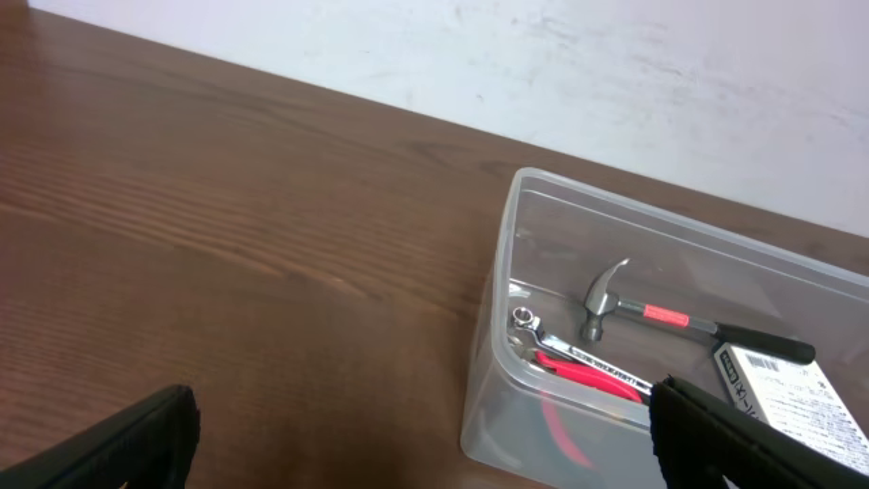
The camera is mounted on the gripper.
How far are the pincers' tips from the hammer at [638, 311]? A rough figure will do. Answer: 300 millimetres.
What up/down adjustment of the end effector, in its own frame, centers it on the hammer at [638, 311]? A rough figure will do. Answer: 128 millimetres down.
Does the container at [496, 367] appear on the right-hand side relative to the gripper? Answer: Yes.
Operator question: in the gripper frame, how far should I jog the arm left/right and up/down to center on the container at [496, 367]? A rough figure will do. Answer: 26 millimetres right, then 57 millimetres down.
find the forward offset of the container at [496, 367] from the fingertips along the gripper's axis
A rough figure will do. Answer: 75 millimetres.
